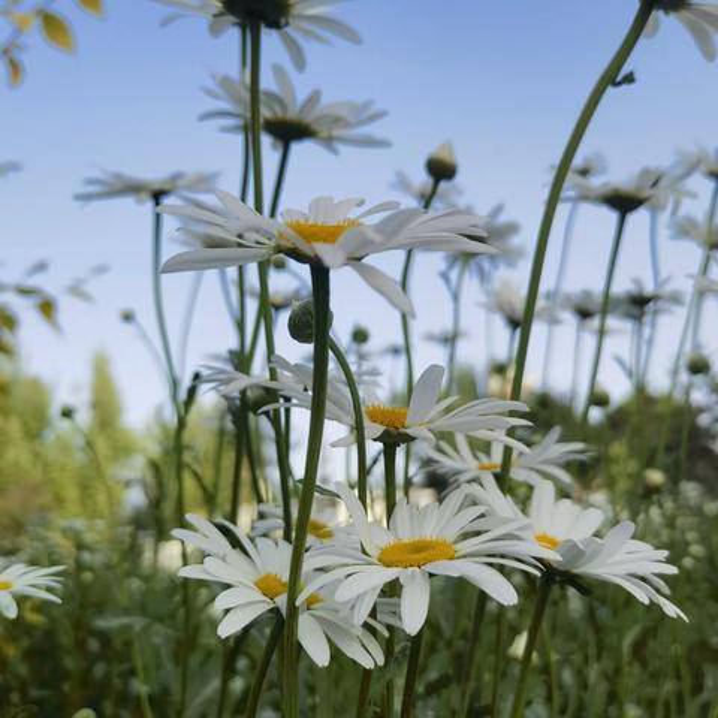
| the green plant stalk at 264,264 grasp width (cm) | 0.3 |
| the yellow pollen disc at 416,552 maximum length (cm) | 1.8 |
| the daisy flower at 328,237 longest visible dimension (cm) | 6.9 |
| the flower bud at 304,322 observed depth (cm) | 38.1 |
| estimated 3D distance, the green plant stalk at 264,264 to the daisy flower at 328,237 (cm) | 9.8 |
